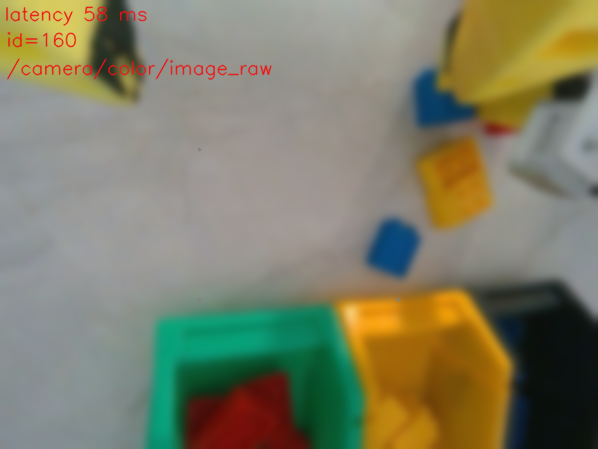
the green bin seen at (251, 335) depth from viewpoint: 24cm
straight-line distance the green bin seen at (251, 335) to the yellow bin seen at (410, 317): 12cm
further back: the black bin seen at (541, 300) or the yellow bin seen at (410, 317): the black bin
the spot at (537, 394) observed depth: 36cm
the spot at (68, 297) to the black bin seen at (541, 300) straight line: 38cm
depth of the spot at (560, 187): 19cm
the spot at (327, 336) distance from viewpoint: 25cm
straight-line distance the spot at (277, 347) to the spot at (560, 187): 19cm
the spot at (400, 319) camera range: 27cm
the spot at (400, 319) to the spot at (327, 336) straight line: 6cm
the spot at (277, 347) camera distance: 24cm
